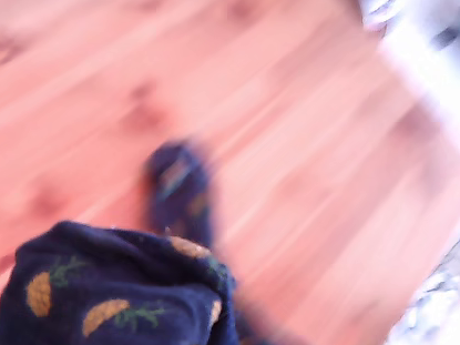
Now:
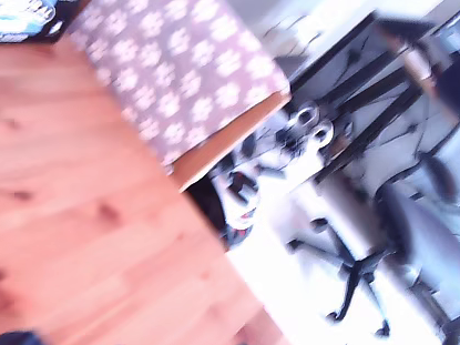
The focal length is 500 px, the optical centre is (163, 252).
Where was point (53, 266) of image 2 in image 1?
[193, 80]
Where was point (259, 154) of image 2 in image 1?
out of view
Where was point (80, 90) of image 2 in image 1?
out of view
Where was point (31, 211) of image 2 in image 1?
[162, 21]
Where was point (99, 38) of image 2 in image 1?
out of view
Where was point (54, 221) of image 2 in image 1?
[187, 30]
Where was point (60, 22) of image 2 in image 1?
out of view
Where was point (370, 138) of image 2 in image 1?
out of view
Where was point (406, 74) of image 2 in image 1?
out of view
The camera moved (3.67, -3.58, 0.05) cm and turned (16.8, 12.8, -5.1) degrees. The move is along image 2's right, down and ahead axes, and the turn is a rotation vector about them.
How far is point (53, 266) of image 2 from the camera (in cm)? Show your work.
Same point in image 1: (193, 80)
Lens distortion: small
With the camera's turn undone = (193, 80) rotated by (-16.8, -12.8, 5.1) degrees = (89, 231)
Disparity in x = 89 - 53 = 36 px
Pixels from centre = 89 - 163 = -74 px
Depth = (focal length * move right - pixels from centre * move ahead) / disparity = (500 * 3.67 - (-74) * 0.05) / 36 = (1835 - (-3.7)) / 36 = 1838.7 / 36 = 51.1 cm
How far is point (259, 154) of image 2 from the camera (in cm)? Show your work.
Same point in image 1: out of view, so can't triangulate
Estimated depth ~ 171.1 cm
